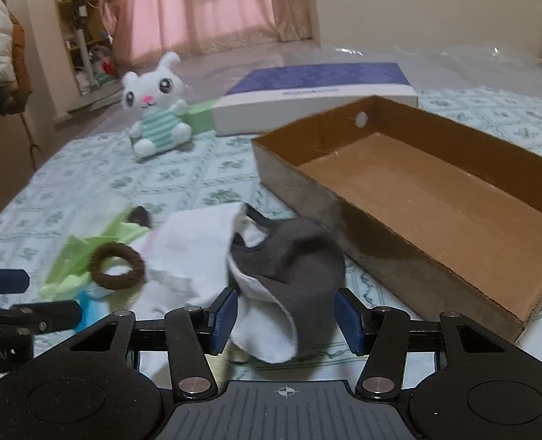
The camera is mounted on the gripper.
* **lens-to-surface at (49, 336) distance:** 25 centimeters
* **closer to viewer the surface at (528, 133) vs the surface at (515, 79):** The surface at (528, 133)
* **viewer distance to the surface at (240, 15):** 171 centimeters
* **real distance the surface at (515, 79) to the surface at (170, 331):** 107 centimeters
* **real distance the surface at (240, 15) to the surface at (49, 336):** 205 centimeters
